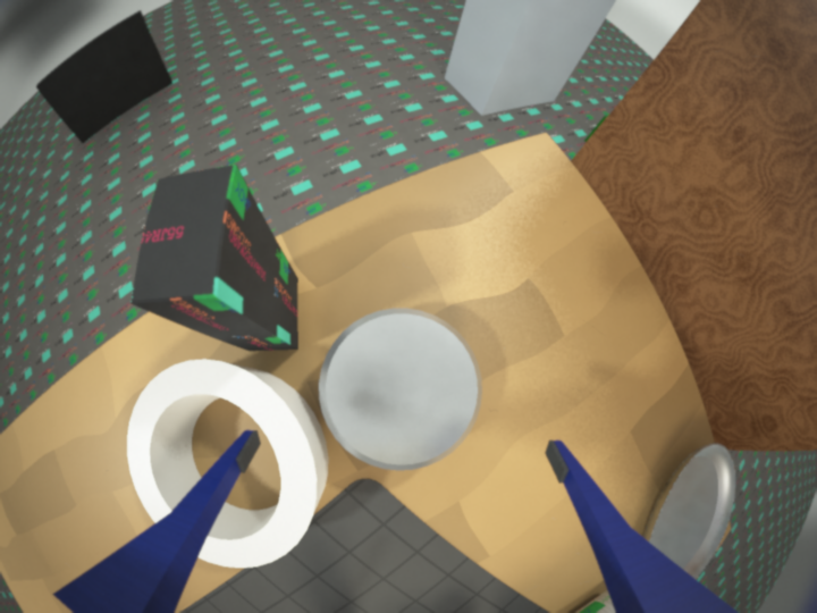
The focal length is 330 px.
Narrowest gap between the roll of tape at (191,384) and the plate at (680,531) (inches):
9.9
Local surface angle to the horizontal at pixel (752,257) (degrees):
90
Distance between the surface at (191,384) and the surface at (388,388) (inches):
3.9
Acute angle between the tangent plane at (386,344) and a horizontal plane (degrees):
0
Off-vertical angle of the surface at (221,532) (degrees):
0
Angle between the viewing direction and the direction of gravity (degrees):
16
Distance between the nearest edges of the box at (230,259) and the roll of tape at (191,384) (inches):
0.4
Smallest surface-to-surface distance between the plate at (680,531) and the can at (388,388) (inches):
7.6
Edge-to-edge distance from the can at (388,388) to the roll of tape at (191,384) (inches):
0.3
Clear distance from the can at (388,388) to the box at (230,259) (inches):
0.9
